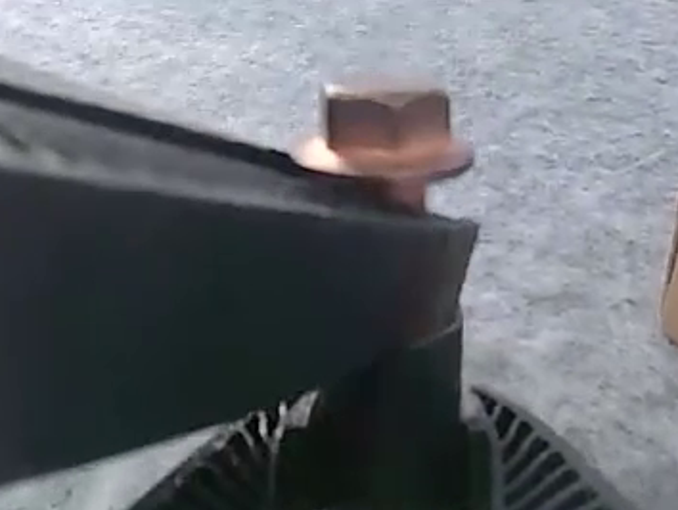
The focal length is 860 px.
farthest of pixel (521, 45) and pixel (290, 370): Pixel (521, 45)
more distant: pixel (299, 484) or pixel (669, 507): Pixel (669, 507)
camera range to pixel (487, 54): 0.344 meters
